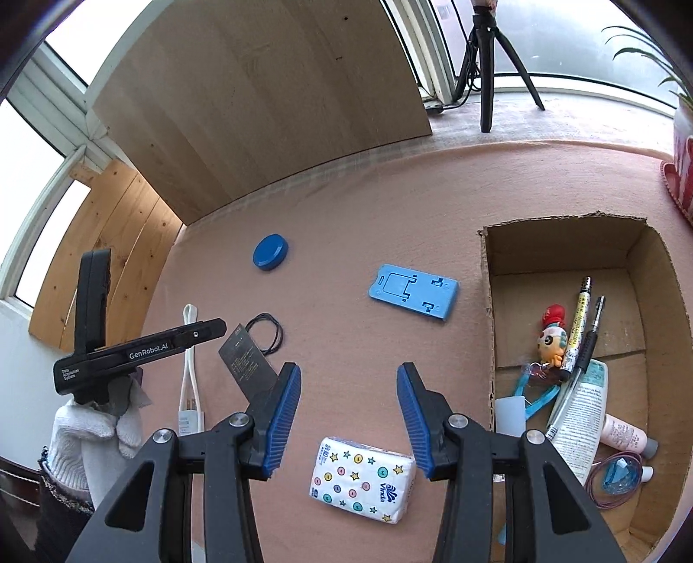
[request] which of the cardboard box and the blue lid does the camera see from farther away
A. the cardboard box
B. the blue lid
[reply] B
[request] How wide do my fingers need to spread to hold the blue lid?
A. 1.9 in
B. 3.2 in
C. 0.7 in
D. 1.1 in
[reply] A
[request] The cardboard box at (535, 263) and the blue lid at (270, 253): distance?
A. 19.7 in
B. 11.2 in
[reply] B
